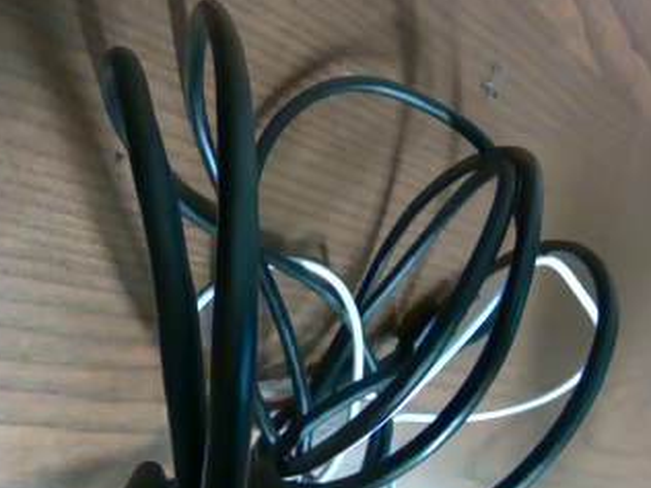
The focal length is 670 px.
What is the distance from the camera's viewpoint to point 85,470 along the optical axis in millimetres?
191

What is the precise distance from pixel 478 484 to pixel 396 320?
20.1cm

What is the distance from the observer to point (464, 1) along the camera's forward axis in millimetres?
238

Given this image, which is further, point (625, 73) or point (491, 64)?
point (625, 73)

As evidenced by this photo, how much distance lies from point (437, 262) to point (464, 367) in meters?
0.079

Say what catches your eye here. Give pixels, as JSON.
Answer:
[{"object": "white cord", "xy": [330, 276]}]

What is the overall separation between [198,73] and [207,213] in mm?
40

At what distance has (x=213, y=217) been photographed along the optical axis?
0.616ft

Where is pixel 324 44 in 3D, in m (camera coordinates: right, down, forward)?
(-0.001, -0.058, 0.198)

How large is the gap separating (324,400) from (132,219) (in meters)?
0.106

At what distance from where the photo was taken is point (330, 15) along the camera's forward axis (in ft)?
0.640

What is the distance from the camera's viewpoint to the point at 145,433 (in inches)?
8.04

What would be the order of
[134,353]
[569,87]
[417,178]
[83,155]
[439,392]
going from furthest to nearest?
[439,392]
[569,87]
[417,178]
[134,353]
[83,155]

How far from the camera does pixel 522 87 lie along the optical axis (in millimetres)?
285

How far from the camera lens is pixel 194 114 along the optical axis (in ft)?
0.552

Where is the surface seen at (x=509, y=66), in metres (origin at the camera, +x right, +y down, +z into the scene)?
(0.069, -0.068, 0.274)

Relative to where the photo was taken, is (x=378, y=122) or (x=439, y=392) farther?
(x=439, y=392)

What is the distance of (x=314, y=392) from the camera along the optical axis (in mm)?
247
